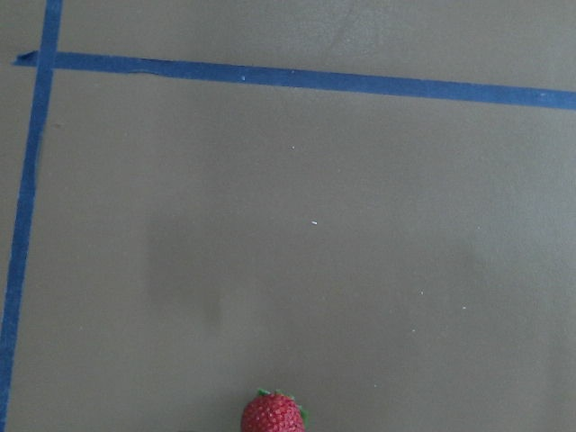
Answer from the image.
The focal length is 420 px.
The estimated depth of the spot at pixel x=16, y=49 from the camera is 24.1 centimeters.
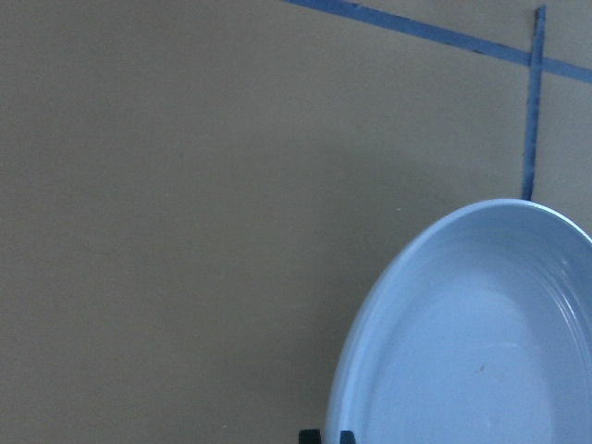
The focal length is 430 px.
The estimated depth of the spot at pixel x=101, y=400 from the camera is 21.4 centimeters.
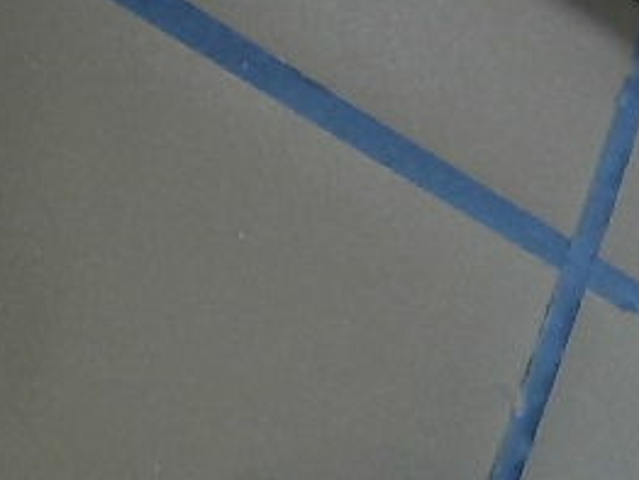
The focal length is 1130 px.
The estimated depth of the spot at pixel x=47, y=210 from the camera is 25.3 centimeters.
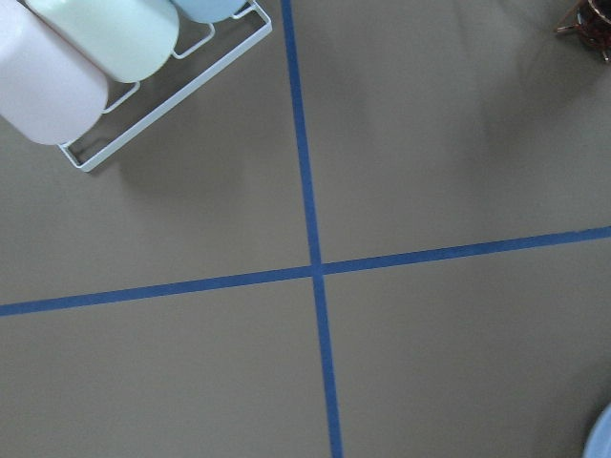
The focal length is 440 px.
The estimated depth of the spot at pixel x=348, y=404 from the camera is 38.4 centimeters.
